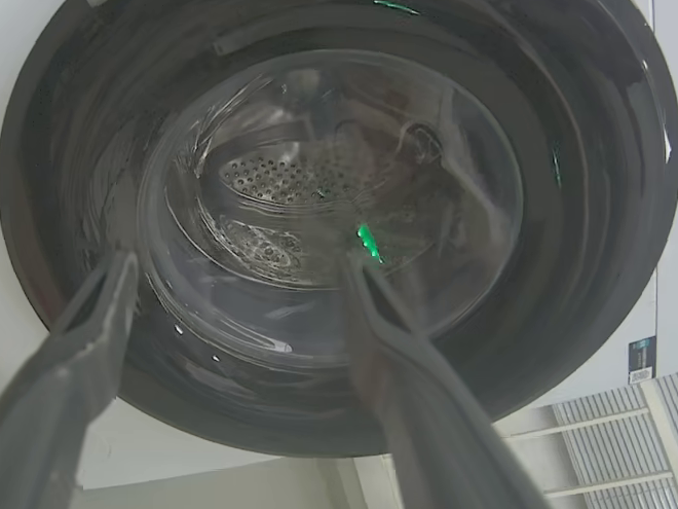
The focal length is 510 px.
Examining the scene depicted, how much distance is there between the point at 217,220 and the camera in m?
0.459

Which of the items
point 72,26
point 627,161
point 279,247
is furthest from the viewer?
point 279,247

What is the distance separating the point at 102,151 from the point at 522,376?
395 mm

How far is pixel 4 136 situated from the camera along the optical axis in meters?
0.325

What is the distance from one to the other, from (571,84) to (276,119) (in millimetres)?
204

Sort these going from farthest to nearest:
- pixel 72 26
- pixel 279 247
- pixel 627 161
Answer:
pixel 279 247 > pixel 627 161 > pixel 72 26

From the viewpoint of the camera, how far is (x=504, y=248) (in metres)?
0.436

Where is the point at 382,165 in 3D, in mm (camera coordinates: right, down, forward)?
(36, -77, 441)

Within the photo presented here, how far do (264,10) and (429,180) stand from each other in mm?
208

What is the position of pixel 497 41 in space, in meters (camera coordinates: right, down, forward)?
(0.097, -0.133, 0.328)

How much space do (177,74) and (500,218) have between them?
10.70 inches

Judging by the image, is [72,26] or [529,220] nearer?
[72,26]

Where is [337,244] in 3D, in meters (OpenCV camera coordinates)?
(-0.003, -0.010, 0.490)

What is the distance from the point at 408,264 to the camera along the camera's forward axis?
19.54 inches

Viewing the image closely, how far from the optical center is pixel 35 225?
1.174ft

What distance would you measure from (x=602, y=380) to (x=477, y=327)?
0.676 feet

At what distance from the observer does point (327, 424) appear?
1.665 ft

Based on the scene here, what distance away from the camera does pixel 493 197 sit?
0.420 m

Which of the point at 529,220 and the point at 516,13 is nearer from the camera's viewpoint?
the point at 516,13

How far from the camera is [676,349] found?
0.581 meters

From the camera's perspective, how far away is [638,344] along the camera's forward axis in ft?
1.858

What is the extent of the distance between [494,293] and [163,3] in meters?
0.342

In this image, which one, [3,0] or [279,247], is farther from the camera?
[279,247]
